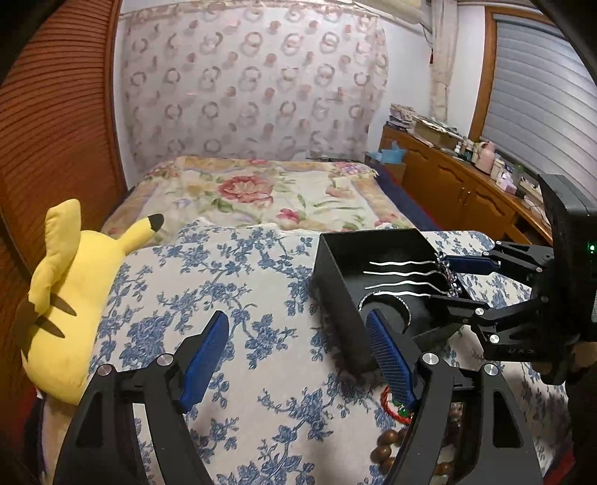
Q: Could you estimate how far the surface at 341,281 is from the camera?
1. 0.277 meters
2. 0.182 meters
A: 2
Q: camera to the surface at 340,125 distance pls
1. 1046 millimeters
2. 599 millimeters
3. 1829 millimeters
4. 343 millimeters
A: 3
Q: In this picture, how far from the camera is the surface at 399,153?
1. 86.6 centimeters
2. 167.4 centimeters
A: 2
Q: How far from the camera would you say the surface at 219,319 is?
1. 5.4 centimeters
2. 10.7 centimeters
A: 2
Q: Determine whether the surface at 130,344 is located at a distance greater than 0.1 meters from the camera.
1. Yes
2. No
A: 1
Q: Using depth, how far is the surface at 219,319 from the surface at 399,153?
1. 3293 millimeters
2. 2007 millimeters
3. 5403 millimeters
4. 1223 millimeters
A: 2
